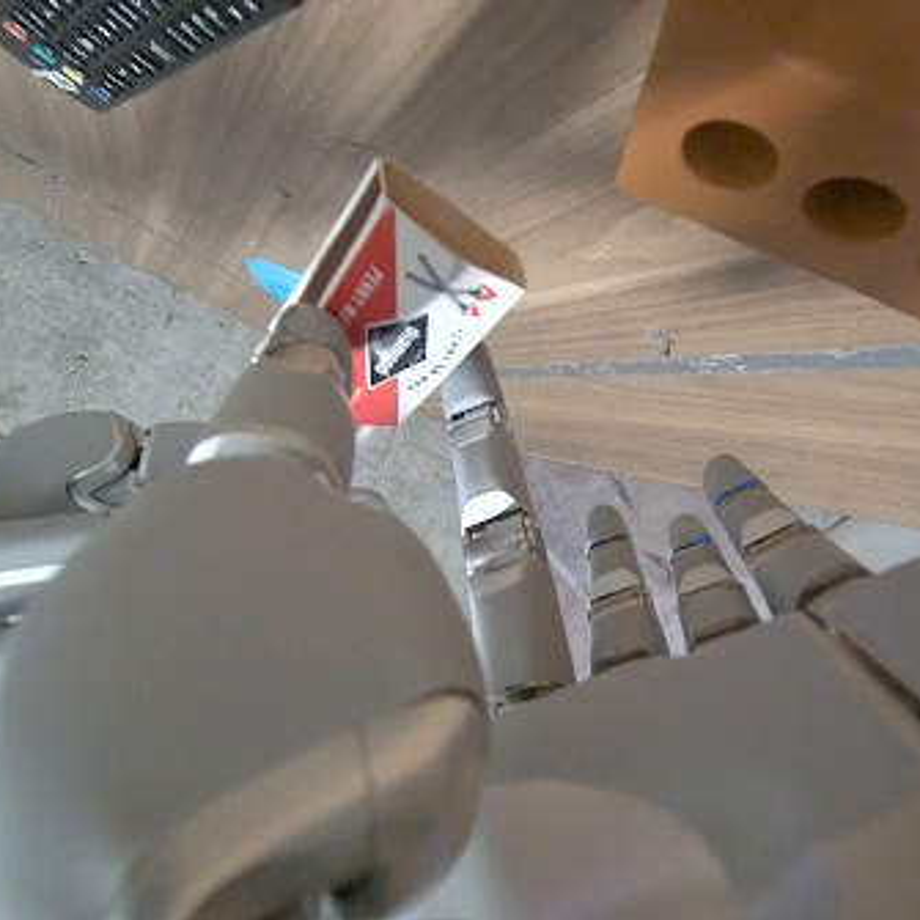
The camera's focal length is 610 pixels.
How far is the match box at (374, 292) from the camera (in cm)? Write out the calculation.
Real size ≈ 3.6 cm
Edge pixels: (319, 251), (461, 359)
Size in pixels = √((461 - 319)² + (359 - 251)²) = 178 px
Depth = focal length × real size / size in pixels = 610 × 3.6 / 178 = 12.3 cm
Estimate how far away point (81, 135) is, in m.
0.383
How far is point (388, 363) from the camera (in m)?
0.135
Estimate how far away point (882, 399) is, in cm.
29.0
